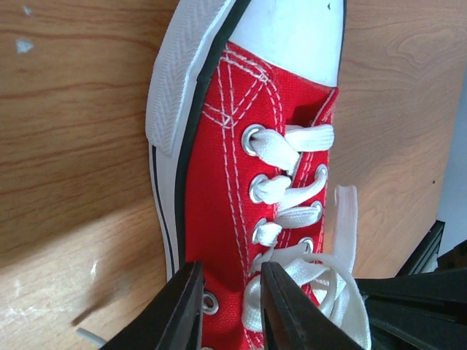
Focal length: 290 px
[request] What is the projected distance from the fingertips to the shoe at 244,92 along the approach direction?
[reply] Estimated 1.6cm.
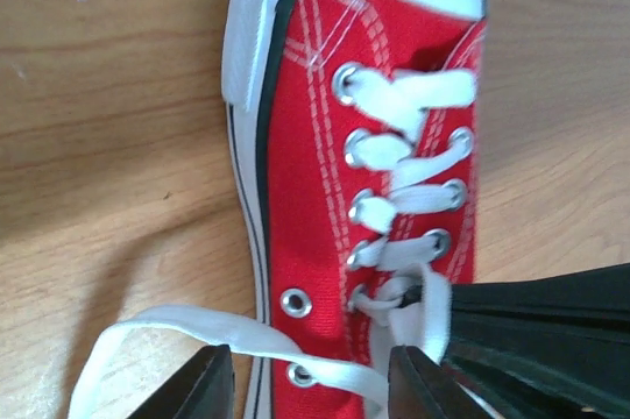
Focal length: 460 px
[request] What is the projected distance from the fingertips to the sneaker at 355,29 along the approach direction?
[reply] Estimated 4.6cm.
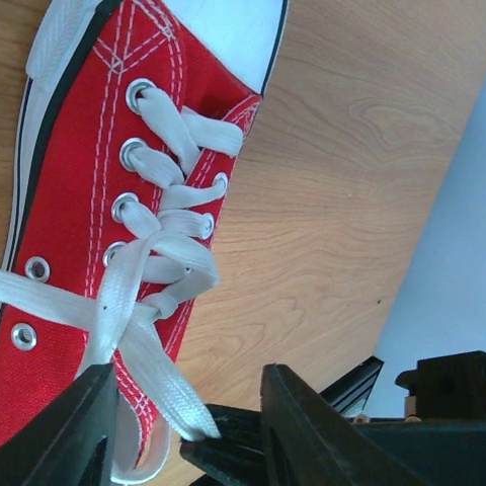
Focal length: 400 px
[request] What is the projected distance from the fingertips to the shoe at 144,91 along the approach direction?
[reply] Estimated 4.7cm.
